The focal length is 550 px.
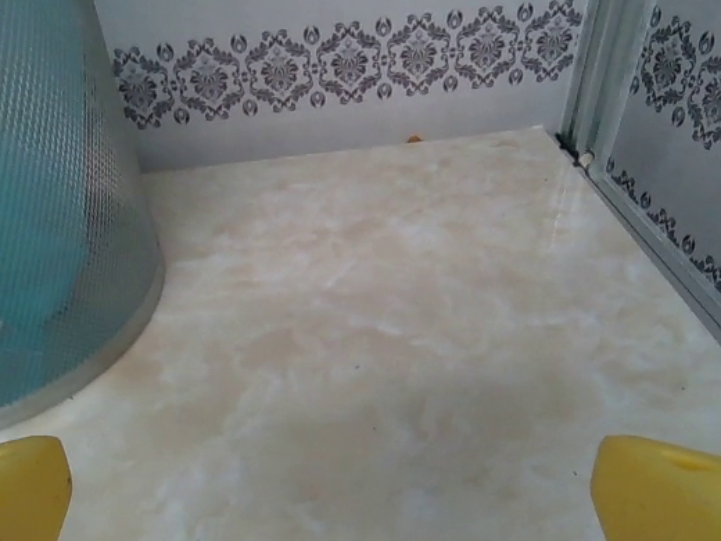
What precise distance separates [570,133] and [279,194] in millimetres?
284

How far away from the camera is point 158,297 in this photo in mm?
352

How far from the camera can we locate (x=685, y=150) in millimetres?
419

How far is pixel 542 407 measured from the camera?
0.291 metres

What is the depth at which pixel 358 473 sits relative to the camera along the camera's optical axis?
0.875 feet

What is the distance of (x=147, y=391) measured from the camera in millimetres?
304

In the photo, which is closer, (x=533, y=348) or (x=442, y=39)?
(x=533, y=348)

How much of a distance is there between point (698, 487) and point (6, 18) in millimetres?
252

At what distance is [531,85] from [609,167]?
105 millimetres

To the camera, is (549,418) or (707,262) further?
(707,262)

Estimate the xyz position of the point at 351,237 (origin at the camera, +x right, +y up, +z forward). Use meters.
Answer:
(-0.007, 0.024, 0.399)

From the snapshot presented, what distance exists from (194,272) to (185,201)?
91 millimetres

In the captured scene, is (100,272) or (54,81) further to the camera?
(100,272)

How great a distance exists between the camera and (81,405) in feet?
0.979

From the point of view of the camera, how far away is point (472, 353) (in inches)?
12.53

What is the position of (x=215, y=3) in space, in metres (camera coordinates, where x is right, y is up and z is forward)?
(-0.112, 0.207, 0.410)

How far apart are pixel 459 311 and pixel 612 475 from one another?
0.829 ft

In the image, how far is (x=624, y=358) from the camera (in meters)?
0.313

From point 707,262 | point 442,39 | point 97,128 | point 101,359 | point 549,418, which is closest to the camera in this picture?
point 97,128

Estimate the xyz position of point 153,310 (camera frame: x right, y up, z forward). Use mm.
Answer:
(-134, -25, 345)

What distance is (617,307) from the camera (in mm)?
341

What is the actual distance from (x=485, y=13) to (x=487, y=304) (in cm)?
25.7

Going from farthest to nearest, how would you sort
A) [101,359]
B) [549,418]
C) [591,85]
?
[591,85] → [101,359] → [549,418]
